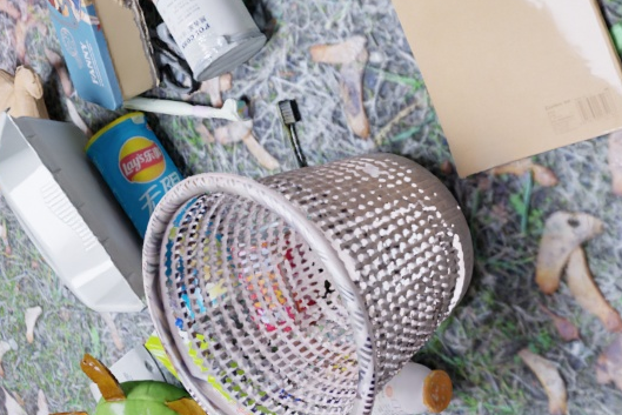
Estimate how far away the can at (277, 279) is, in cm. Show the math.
Endpoints: (283, 226), (283, 332)
Actual size ≈ 9.6 cm
Size in pixels = 332 - 226 = 106 px
Focal length ≈ 1080 px
Distance = focal length × actual size / size in pixels = 1080 × 9.6 / 106 = 97.8 cm
